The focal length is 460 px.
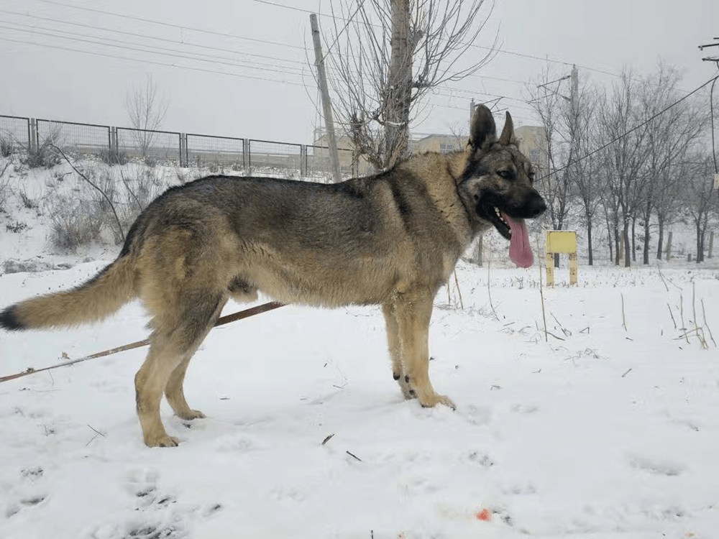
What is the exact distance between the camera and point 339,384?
4105 mm

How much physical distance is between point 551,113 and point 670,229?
71.8ft

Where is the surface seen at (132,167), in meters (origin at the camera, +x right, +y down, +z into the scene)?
(-11.62, -5.25, 23.45)

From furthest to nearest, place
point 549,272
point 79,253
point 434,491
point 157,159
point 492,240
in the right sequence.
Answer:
1. point 492,240
2. point 157,159
3. point 79,253
4. point 549,272
5. point 434,491

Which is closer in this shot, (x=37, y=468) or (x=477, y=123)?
(x=37, y=468)

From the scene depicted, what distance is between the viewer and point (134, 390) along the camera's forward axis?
13.1 ft

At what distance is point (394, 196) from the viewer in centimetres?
353

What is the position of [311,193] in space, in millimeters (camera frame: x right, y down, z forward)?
(-348, -551, 3328)

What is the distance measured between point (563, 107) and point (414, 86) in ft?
83.1

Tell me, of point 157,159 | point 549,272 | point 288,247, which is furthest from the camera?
point 157,159

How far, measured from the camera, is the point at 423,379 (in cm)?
336

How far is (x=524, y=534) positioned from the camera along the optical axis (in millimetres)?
1857

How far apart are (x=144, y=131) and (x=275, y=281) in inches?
1016

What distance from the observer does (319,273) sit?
3236 mm

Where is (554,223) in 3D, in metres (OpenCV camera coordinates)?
(12.22, -2.90, 28.66)

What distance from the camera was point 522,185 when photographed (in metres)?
3.38

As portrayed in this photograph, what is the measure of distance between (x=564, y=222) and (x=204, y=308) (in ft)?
106

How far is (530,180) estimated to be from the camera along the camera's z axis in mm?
3543

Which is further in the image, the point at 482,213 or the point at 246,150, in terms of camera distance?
the point at 246,150

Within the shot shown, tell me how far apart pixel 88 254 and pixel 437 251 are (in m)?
16.5

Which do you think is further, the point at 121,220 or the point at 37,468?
the point at 121,220

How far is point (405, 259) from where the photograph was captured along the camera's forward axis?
11.1 ft

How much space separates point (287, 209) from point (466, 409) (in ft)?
6.27
